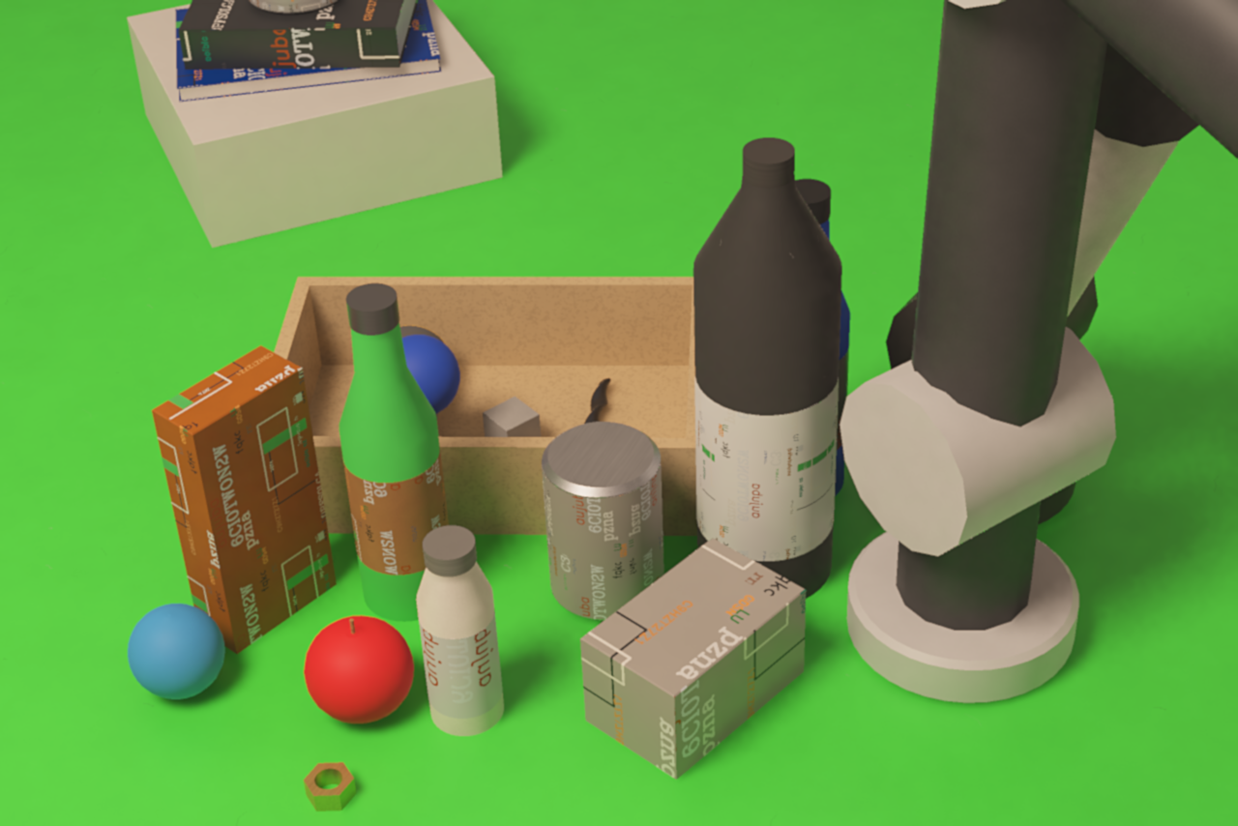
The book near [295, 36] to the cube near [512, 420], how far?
0.44 meters.
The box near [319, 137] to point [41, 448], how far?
0.36 meters.
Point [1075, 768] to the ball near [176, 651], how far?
0.54 meters.
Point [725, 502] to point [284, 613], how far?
0.29 meters.
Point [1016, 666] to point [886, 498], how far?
0.13 meters.
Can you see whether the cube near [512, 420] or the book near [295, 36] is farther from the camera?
The book.
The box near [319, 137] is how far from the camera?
1.68 meters.
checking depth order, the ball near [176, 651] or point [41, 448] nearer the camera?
The ball near [176, 651].
